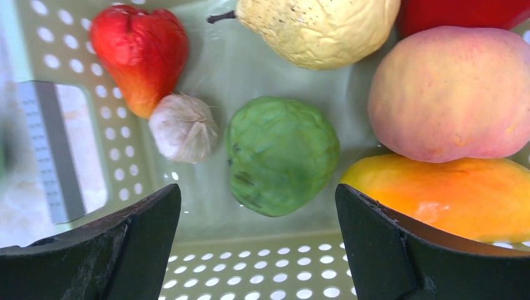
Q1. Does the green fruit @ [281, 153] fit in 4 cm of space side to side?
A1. nope

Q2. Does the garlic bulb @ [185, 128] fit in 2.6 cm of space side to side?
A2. nope

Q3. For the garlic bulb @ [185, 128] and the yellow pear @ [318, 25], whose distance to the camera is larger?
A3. the garlic bulb

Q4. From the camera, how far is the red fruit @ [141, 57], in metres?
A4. 0.163 m

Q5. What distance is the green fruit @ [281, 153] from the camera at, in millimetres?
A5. 160 mm

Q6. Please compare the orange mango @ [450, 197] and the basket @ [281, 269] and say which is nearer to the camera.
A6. the orange mango

